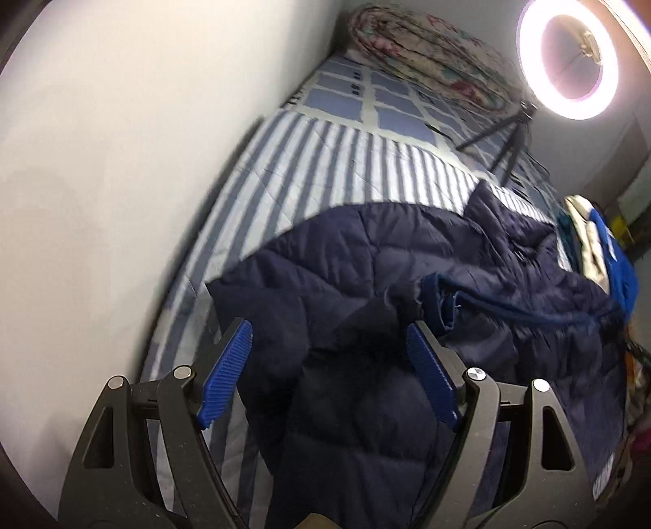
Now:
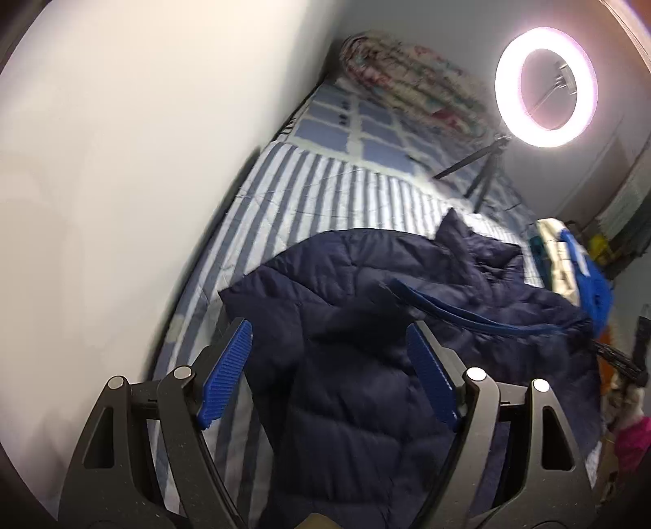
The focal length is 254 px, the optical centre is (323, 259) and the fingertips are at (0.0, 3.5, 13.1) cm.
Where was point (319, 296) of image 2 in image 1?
[330, 284]
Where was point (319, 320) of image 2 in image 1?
[329, 314]
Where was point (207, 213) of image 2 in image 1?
[199, 189]
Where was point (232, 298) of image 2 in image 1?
[223, 291]
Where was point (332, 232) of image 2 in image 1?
[346, 206]
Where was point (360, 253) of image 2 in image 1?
[380, 230]
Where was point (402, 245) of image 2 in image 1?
[428, 221]
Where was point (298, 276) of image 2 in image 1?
[304, 260]
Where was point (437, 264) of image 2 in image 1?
[469, 242]
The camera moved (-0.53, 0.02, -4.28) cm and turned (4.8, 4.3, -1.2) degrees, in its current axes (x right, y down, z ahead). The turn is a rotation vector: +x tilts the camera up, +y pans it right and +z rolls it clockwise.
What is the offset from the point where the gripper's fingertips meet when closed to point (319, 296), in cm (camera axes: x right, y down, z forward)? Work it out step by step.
Same point in image 1: (330, 284)
Lens distortion: too large to triangulate
Depth by eye ≈ 21.3 cm
Right of the camera = (x − centre x) × depth ÷ focal length = (319 − 323) × 21.3 ÷ 254 = -0.3 cm
Down from the camera = (y − centre y) × depth ÷ focal length = (296 − 259) × 21.3 ÷ 254 = 3.1 cm
From the fingertips = (right, down, depth) − fingertips = (-0.3, 3.1, 21.3) − (0.0, 3.5, 13.1) = (-0.3, -0.4, 8.2) cm
Would the fingertips close on that exact spot? no
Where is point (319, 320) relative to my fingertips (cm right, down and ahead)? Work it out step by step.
Same point in image 1: (329, 314)
Lens distortion: small
Without the rotation = (329, 314) rotated by (-4.8, -4.3, 1.2) degrees = (308, 337)
Shift in y = 337 − 320 = 17 px
Pixels from centre = 337 − 259 = 78 px
Depth = (focal length × move down − pixels from centre × move ahead) ÷ shift = (254 × 0.02 − 78 × (-4.28)) ÷ 17 = (5.08 − (-333.84)) ÷ 17 = 338.92 ÷ 17 = 19.9 cm
Right of the camera = (x − centre x) × depth ÷ focal length = (319 − 323) × 19.9 ÷ 254 = -0.3 cm
Down from the camera = (y − centre y) × depth ÷ focal length = (320 − 259) × 19.9 ÷ 254 = 4.8 cm
From the fingertips = (right, down, depth) − fingertips = (-0.3, 4.8, 19.9) − (0.0, 3.5, 13.1) = (-0.3, 1.3, 6.8) cm
Would the fingertips close on that exact spot? no
